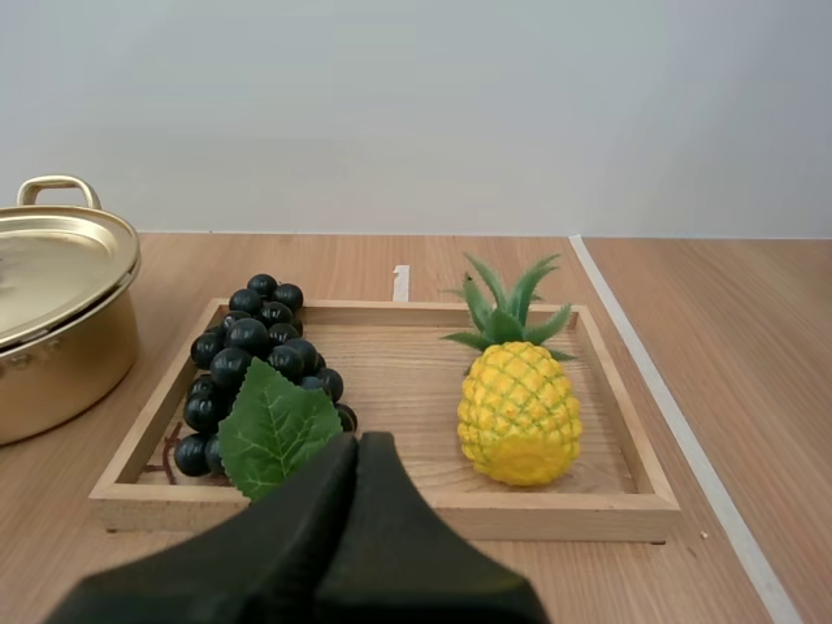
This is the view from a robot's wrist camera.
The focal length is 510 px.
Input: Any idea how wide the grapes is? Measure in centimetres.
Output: Around 2.0 cm, I'd say.
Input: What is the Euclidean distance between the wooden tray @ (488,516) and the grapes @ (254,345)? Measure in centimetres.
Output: I get 13.8 cm.
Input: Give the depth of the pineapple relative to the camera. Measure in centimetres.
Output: Maybe 21.6 cm.
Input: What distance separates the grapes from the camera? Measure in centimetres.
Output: Estimated at 25.0 cm.
